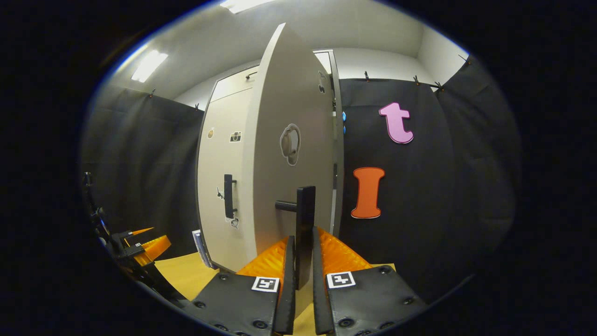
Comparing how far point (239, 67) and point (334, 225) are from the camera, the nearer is point (334, 225).
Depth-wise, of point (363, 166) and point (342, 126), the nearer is point (342, 126).
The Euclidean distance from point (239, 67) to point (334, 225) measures two hundred eighty-four centimetres.
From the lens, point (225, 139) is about forty-five centimetres away.
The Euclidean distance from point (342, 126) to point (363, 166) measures fifty-one centimetres.
